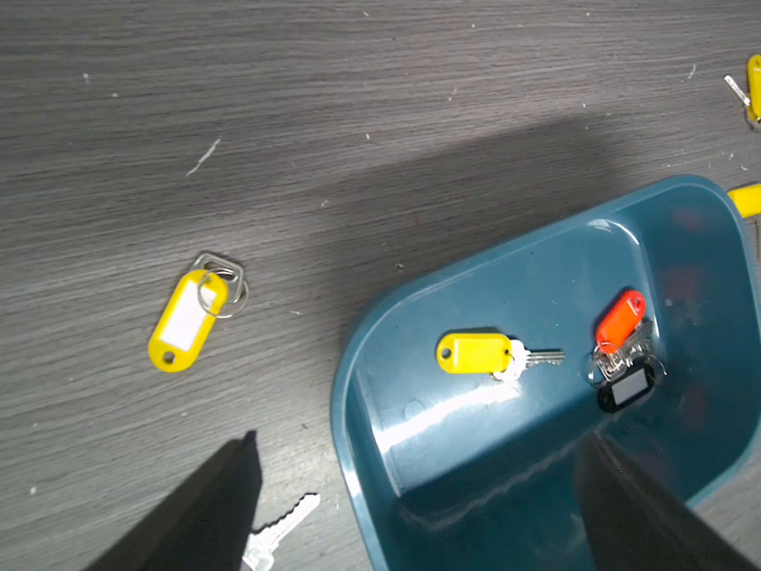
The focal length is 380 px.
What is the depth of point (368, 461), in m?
0.20
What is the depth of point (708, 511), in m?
0.30
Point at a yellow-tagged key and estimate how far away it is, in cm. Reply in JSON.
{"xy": [466, 353], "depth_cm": 22.4}
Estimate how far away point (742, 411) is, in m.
0.23
